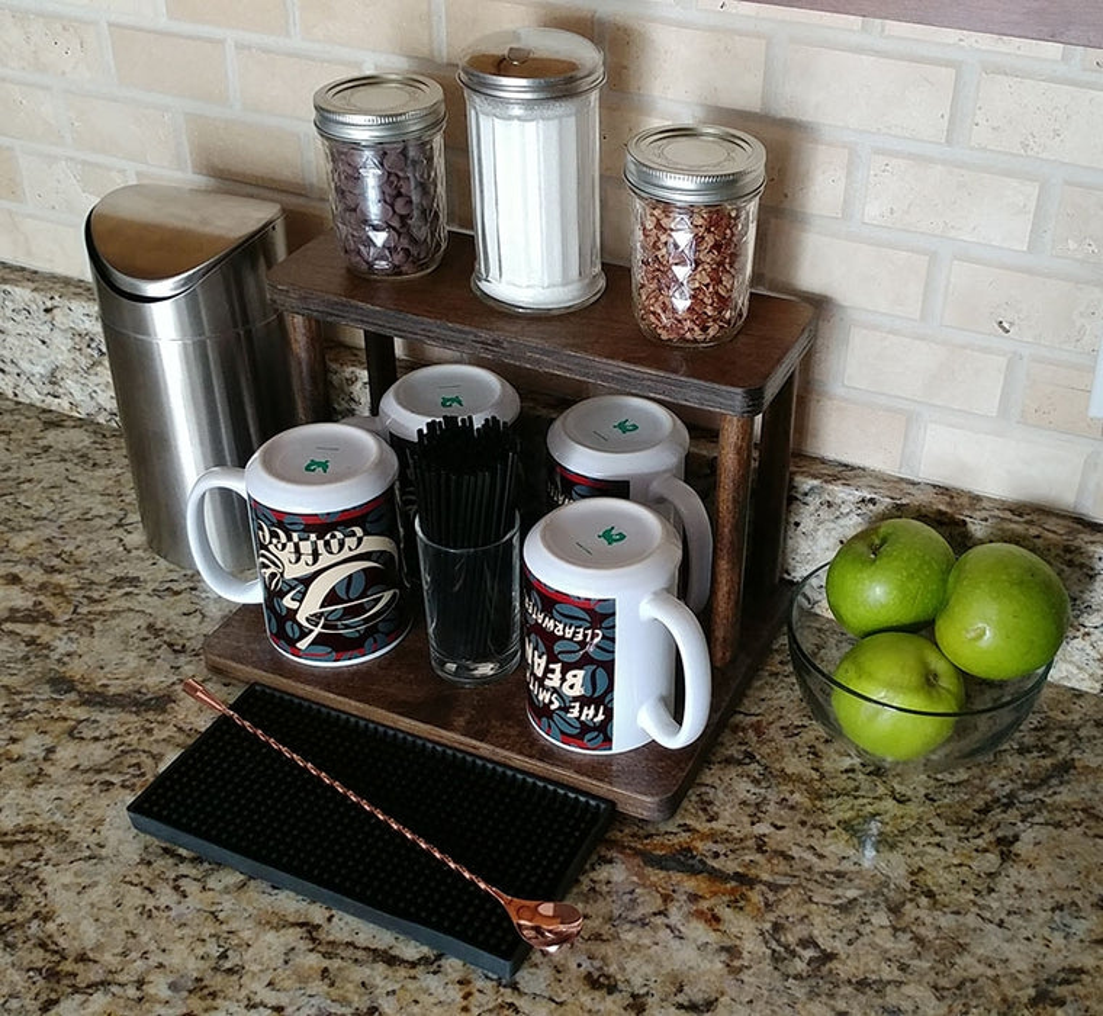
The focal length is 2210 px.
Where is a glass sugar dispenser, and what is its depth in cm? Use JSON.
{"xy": [536, 167], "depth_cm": 124.8}
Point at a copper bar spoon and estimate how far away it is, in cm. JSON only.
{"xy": [524, 913], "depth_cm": 117.7}
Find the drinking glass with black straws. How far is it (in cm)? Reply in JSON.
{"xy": [470, 547], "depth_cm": 126.5}
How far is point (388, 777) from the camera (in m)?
1.274
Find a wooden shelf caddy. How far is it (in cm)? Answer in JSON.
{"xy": [605, 365], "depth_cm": 124.5}
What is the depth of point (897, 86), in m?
1.245
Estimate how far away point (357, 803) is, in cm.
125.0
